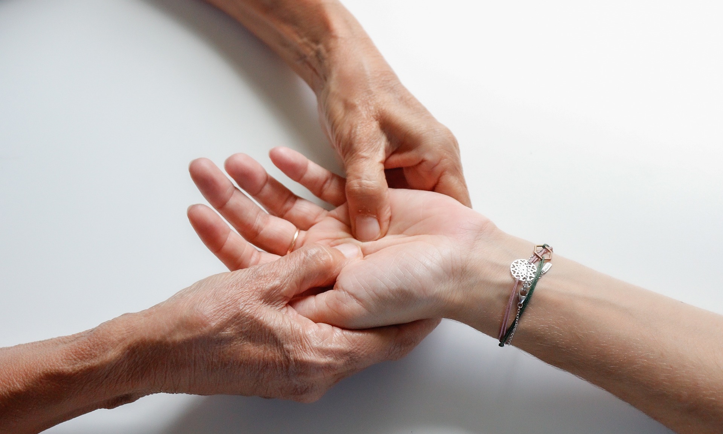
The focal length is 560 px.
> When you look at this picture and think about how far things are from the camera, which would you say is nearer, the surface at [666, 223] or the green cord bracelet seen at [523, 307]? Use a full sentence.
Measured from the camera, the closer of the surface at [666, 223] and the green cord bracelet seen at [523, 307] is the green cord bracelet seen at [523, 307].
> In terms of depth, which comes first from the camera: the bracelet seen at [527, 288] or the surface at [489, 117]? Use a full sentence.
The nearer to the camera, of the bracelet seen at [527, 288] and the surface at [489, 117], is the bracelet seen at [527, 288].
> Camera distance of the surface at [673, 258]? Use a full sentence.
The distance between the camera and the surface at [673, 258] comes out to 0.363 m.
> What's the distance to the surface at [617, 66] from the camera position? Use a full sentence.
The depth of the surface at [617, 66] is 0.420 m.
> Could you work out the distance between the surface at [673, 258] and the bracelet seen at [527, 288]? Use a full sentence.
distance from the surface at [673, 258] to the bracelet seen at [527, 288] is roughly 0.119 m
